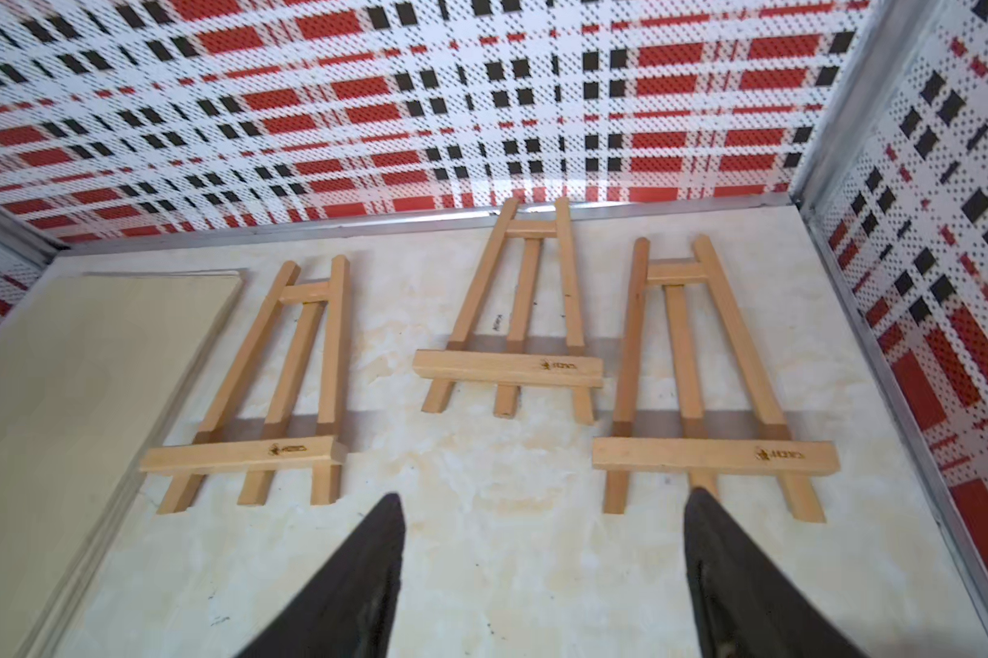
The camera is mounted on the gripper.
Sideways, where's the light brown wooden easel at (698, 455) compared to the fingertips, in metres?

0.130 metres right

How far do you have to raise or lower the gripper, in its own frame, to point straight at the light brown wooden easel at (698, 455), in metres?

0.171 metres down

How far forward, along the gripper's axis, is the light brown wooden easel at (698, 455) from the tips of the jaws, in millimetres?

177 millimetres

